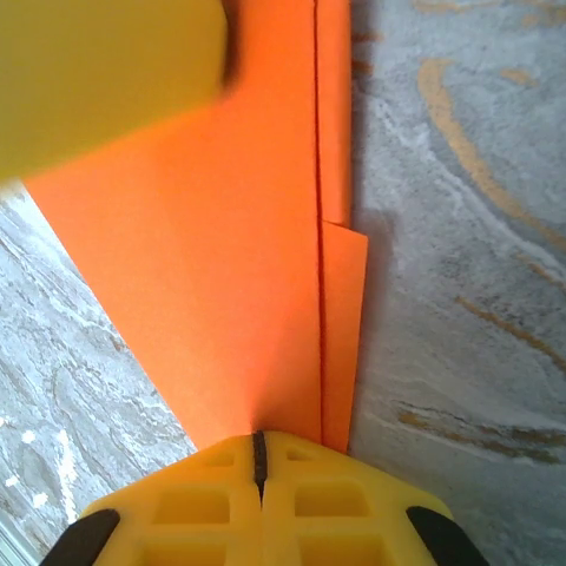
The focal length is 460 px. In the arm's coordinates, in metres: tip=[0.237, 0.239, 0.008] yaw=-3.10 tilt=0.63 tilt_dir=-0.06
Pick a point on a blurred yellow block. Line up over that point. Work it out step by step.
Blurred yellow block: at (57, 81)
Going straight down, the gripper lands at: (269, 451)
Offset right in the picture ≈ -0.005 m
Offset up in the picture ≈ 0.069 m
Picture right, in the arm's axes = (cos(yaw), sin(yaw)) = (cos(-3.10), sin(-3.10)) = (-0.999, -0.042)
Picture up, in the arm's axes = (-sin(yaw), cos(yaw)) = (0.042, -0.999)
Move = offset right × picture right + offset up × picture up = -0.005 × (-0.999, -0.042) + 0.069 × (0.042, -0.999) = (0.008, -0.069) m
New position = tip + move = (0.237, 0.239) + (0.008, -0.069) = (0.245, 0.170) m
Length of the move = √(0.008² + (-0.069)²) = 0.069 m
Already lined up (within 0.02 m)? 0.069 ≥ 0.02, so no
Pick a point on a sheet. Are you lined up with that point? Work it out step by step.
Sheet: at (222, 258)
Going straight down, the gripper lands at: (269, 451)
Offset right in the picture ≈ -0.006 m
Offset up in the picture ≈ 0.041 m
Picture right, in the arm's axes = (cos(yaw), sin(yaw)) = (cos(-3.10), sin(-3.10)) = (-0.999, -0.042)
Picture up, in the arm's axes = (-sin(yaw), cos(yaw)) = (0.042, -0.999)
Move = offset right × picture right + offset up × picture up = -0.006 × (-0.999, -0.042) + 0.041 × (0.042, -0.999) = (0.008, -0.041) m
New position = tip + move = (0.237, 0.239) + (0.008, -0.041) = (0.245, 0.198) m
Length of the move = √(0.008² + (-0.041)²) = 0.042 m
Lined up (within 0.02 m)? 0.042 ≥ 0.02, so no
